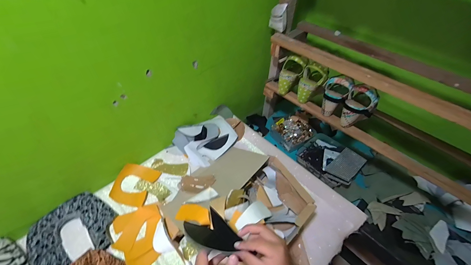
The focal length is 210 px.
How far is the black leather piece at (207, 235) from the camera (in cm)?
39.2
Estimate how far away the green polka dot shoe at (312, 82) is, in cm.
75.0
